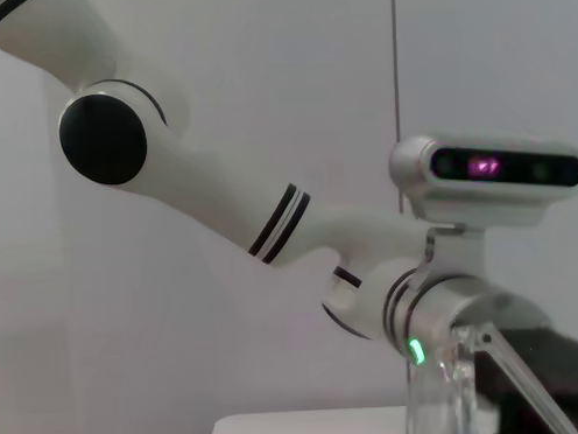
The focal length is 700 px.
Operator: Depth-wise, point <330, 338> or point <6, 250>: which comes first?
Robot: Point <330, 338>
Operator: By how much does the camera's distance to point <2, 310> exceed its distance to point <230, 337>? Answer in centimeters. Roughly is fine.
Robot: 55 cm
Operator: Would point <187, 19> be more than 30 cm from the camera in this shot? Yes or no?
Robot: Yes
Operator: Let me know the depth of point <346, 214>. Answer in centimeters. Roughly is fine.
Robot: 45 cm
Operator: Can you estimate how far point <346, 214> is from point <330, 338>? Answer in centimeters. Roughly is fine.
Robot: 38 cm
Operator: If I'm looking through this camera, how far away is point <230, 226>? Answer in centimeters. Roughly is fine.
Robot: 44 cm
